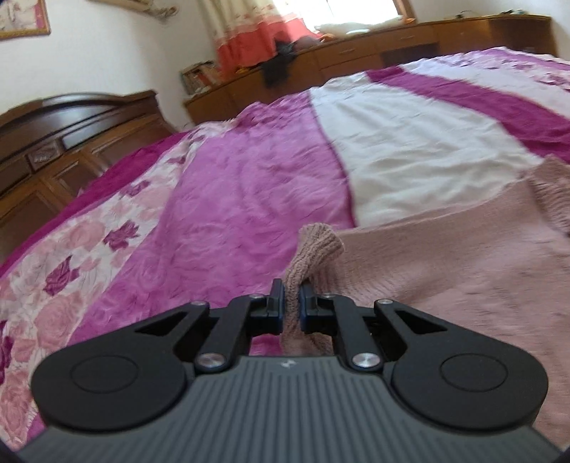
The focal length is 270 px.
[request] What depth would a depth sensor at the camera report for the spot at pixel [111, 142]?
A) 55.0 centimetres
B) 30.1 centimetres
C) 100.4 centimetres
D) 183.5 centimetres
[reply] C) 100.4 centimetres
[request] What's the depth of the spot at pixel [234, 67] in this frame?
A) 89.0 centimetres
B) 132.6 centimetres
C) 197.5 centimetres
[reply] C) 197.5 centimetres
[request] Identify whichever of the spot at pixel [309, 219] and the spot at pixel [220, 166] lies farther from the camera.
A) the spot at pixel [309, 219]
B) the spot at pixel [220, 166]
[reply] B) the spot at pixel [220, 166]
